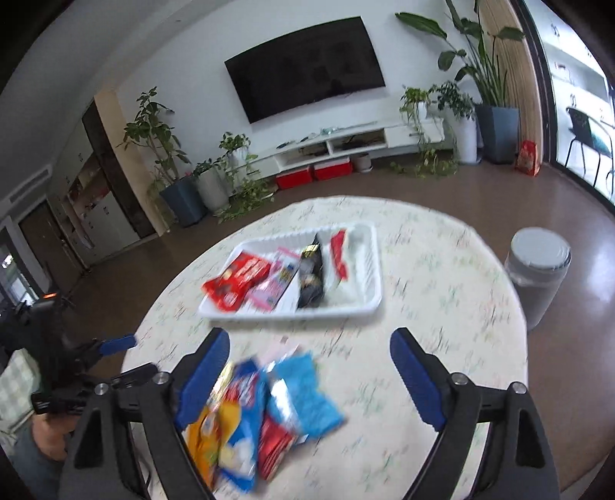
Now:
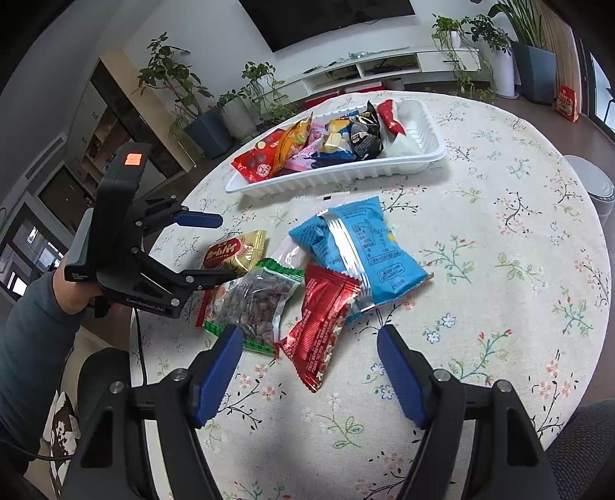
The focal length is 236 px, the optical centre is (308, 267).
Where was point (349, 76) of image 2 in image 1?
[319, 152]
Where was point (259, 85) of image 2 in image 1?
[234, 157]
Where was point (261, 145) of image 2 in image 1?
[227, 275]
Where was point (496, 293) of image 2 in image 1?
[400, 424]
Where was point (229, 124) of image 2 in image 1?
[203, 194]
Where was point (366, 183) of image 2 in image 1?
[313, 323]
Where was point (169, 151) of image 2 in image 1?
[145, 212]
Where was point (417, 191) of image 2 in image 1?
[353, 334]
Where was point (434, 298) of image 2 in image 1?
[351, 429]
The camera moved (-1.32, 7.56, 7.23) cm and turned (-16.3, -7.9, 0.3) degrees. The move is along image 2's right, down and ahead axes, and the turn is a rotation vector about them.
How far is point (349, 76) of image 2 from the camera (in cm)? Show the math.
Same point in image 1: (319, 152)
Lens distortion: too large to triangulate
Estimated depth ≈ 156.3 cm
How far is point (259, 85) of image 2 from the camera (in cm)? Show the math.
Same point in image 1: (234, 157)
Lens distortion: too large to triangulate
Estimated depth ≈ 160.6 cm
